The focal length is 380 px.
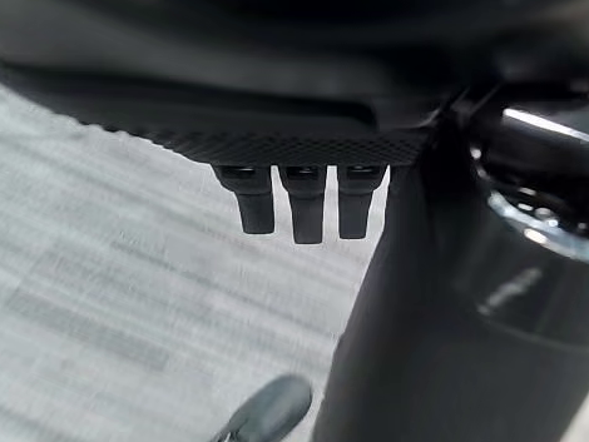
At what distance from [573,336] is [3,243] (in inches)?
31.57

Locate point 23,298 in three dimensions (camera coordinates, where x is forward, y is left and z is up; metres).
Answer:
(0.651, 0.409, -0.117)

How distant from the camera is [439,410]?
74 mm

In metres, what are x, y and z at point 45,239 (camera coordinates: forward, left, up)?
(0.685, 0.399, -0.029)

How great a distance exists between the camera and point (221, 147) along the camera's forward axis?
83mm

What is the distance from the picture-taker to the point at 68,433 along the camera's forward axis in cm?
58.3

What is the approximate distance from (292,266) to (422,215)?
2.038 ft

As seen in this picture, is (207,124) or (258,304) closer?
(207,124)

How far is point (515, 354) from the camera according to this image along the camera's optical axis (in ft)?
0.20

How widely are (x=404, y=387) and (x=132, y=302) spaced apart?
64.4cm

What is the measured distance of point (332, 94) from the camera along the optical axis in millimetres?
61

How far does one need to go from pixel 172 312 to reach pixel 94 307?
4.53 inches

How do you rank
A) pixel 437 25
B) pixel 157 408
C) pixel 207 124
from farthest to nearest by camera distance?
pixel 157 408 > pixel 207 124 > pixel 437 25

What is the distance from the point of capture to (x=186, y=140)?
3.14 inches

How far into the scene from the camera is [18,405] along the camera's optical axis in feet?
1.96

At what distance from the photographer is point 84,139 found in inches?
29.99

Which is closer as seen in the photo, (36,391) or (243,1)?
(243,1)

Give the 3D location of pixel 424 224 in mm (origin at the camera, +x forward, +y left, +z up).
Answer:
(65, -23, -1)

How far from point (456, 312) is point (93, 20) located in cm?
7.0

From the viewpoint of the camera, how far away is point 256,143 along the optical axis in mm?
80

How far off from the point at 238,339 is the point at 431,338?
0.60 m

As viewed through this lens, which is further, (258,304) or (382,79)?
(258,304)

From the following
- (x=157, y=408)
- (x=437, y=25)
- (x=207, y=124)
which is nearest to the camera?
(x=437, y=25)
